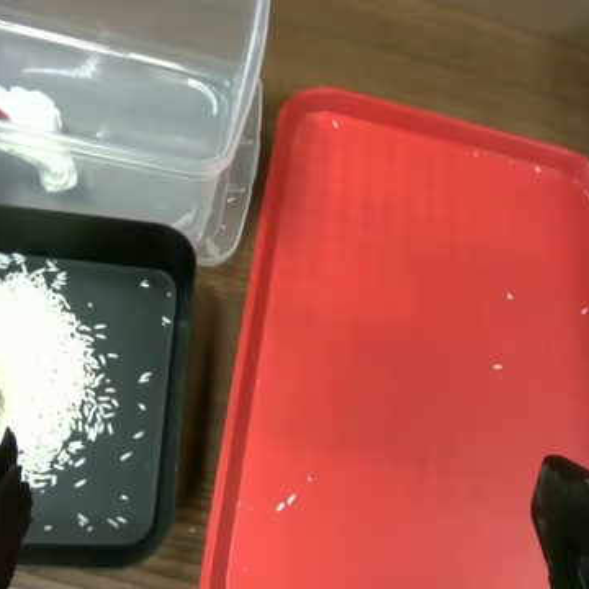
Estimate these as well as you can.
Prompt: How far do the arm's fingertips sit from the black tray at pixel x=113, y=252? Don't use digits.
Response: Twenty-six centimetres

